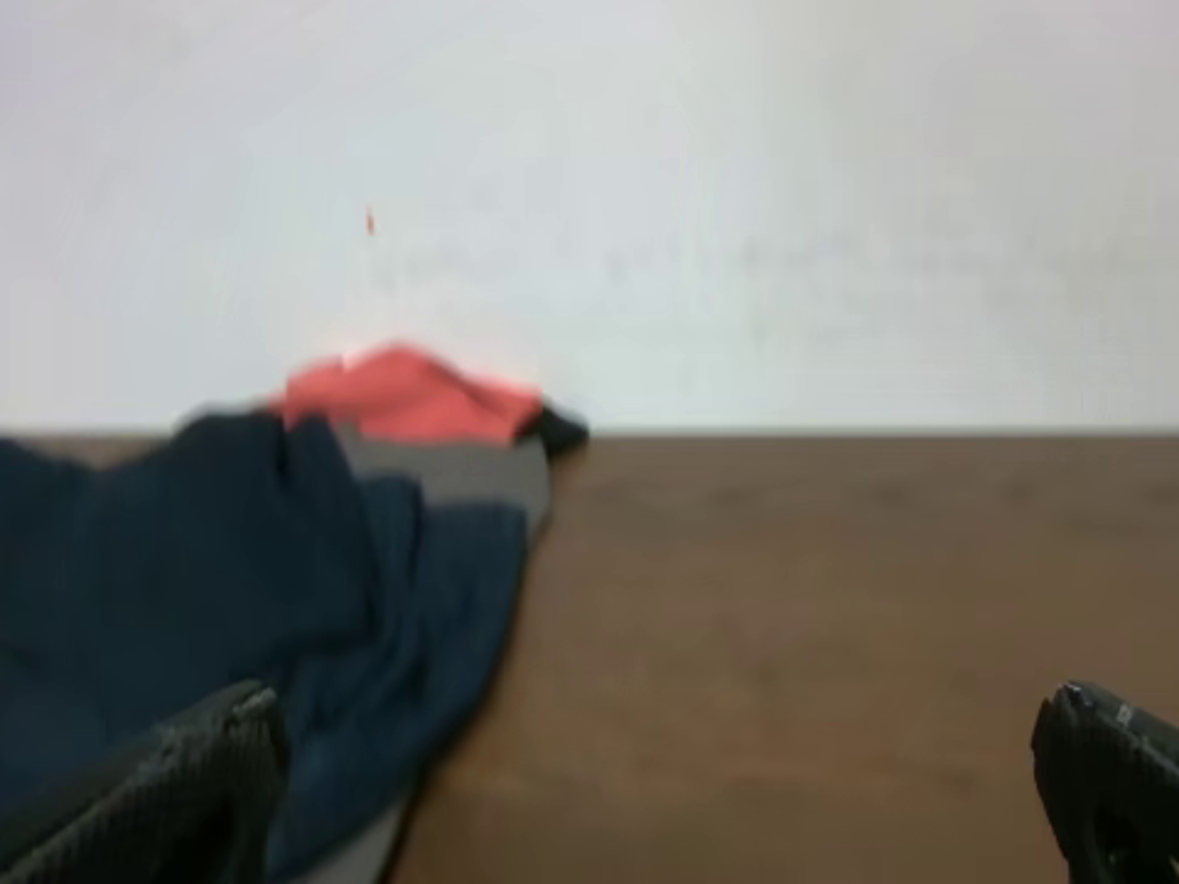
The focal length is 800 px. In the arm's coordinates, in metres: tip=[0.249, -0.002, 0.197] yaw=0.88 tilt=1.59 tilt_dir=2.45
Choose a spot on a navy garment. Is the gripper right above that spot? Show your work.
Navy garment: pixel (97, 590)
Where the gripper would land: below the picture
Gap right in the picture ≈ -0.265 m
Gap up in the picture ≈ 0.234 m
Picture right, in the arm's axes = (cos(yaw), sin(yaw)) = (cos(0.88), sin(0.88)) = (0.637, 0.771)
Picture up, in the arm's axes = (-sin(yaw), cos(yaw)) = (-0.771, 0.637)
Move = gap right × picture right + gap up × picture up = -0.265 × (0.637, 0.771) + 0.234 × (-0.771, 0.637) = (-0.349, -0.055) m
New position = tip + move = (0.249, -0.002) + (-0.349, -0.055) = (-0.100, -0.057) m
Distance to move = √((-0.349)² + (-0.055)²) = 0.353 m
Lined up (within 0.02 m)? 0.353 ≥ 0.02, so no
